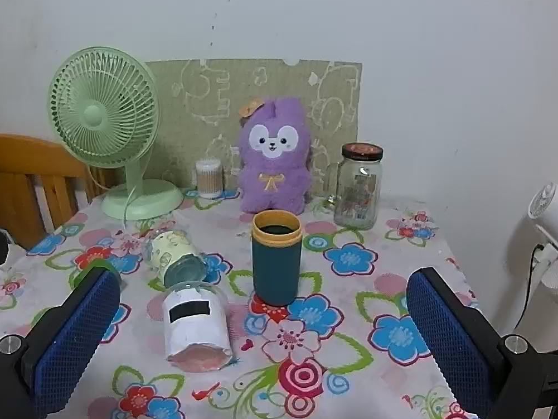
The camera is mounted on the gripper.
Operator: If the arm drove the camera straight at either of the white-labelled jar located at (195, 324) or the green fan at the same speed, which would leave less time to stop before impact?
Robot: the white-labelled jar
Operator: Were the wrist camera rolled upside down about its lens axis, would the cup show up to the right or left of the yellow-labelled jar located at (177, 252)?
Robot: left
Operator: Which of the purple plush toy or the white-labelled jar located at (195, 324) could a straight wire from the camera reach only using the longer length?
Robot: the purple plush toy
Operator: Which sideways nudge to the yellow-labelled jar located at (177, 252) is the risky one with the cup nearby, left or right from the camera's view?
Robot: right
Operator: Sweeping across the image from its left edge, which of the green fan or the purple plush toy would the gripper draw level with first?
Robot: the green fan
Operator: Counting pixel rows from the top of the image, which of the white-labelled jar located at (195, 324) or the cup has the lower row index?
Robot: the cup
